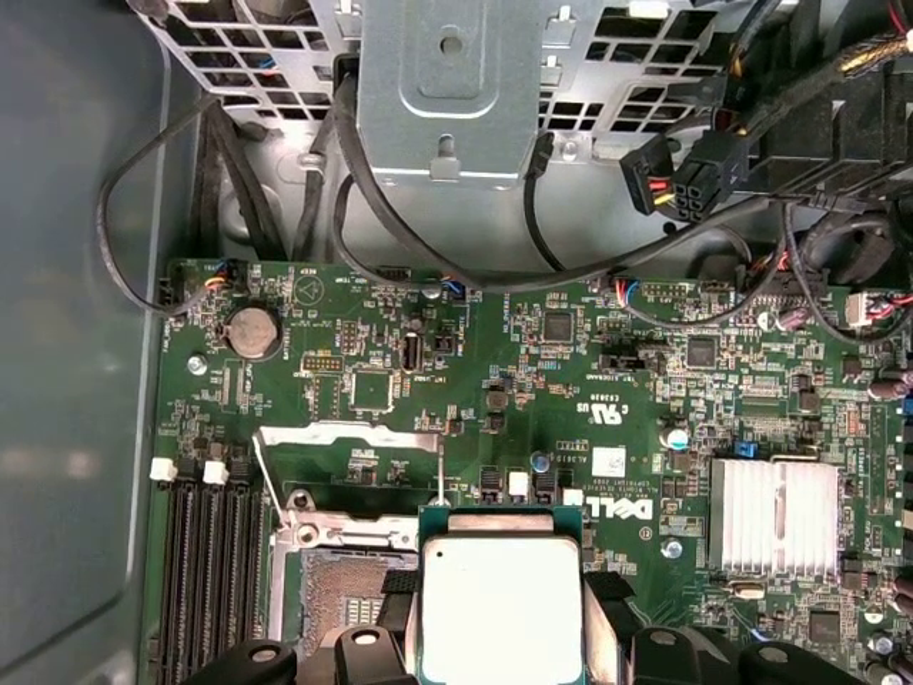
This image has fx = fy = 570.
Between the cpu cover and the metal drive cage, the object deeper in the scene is the cpu cover.
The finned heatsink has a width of 0.046 meters.
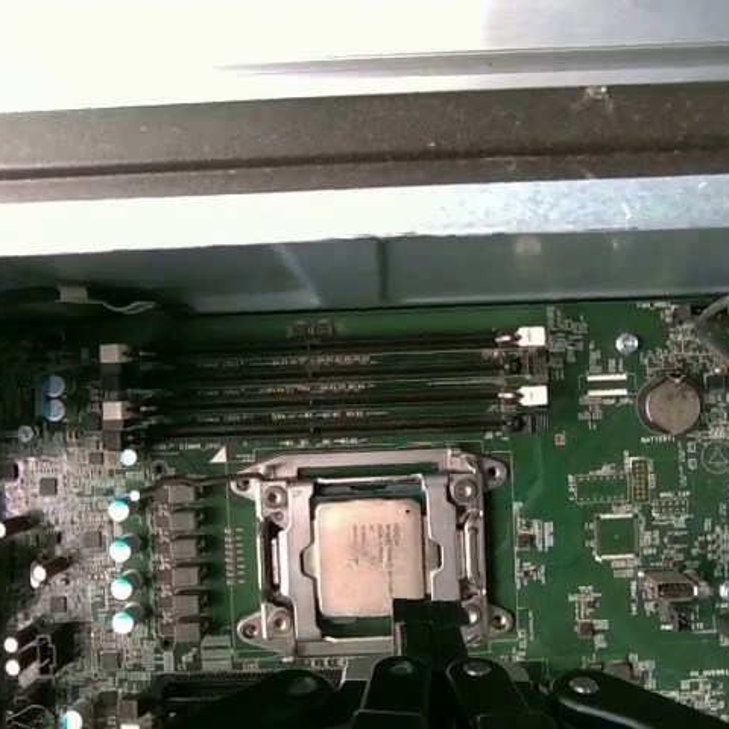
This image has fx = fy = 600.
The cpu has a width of 0.041 meters.
